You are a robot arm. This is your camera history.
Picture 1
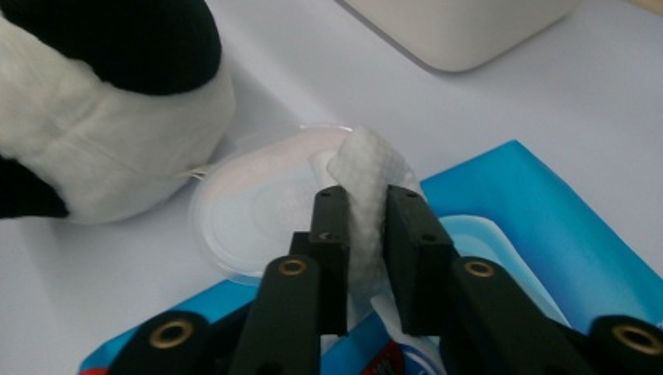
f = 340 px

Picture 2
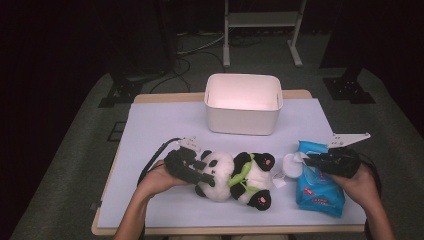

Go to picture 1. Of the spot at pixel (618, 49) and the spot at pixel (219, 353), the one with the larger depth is the spot at pixel (618, 49).
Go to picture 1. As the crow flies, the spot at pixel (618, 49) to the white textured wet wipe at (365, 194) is 30 cm.
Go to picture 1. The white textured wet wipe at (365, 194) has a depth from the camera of 10 cm.
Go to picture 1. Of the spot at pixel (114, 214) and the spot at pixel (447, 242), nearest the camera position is the spot at pixel (447, 242).
